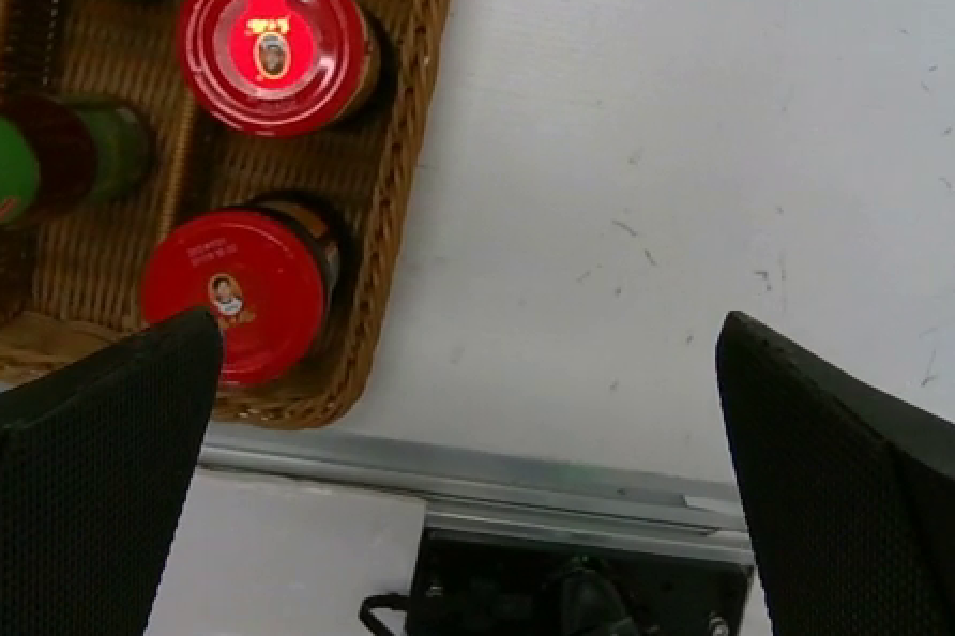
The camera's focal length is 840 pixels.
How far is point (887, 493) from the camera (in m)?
0.08
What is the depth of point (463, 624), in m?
0.50
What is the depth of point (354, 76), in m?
0.30
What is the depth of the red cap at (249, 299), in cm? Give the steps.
Real size ≈ 6.5 cm
Endpoints: (171, 236), (310, 348)
Size in pixels = √((310 - 171)² + (348 - 236)²) = 179 px
Depth = focal length · real size / size in pixels = 840 · 6.5 / 179 = 30.5 cm
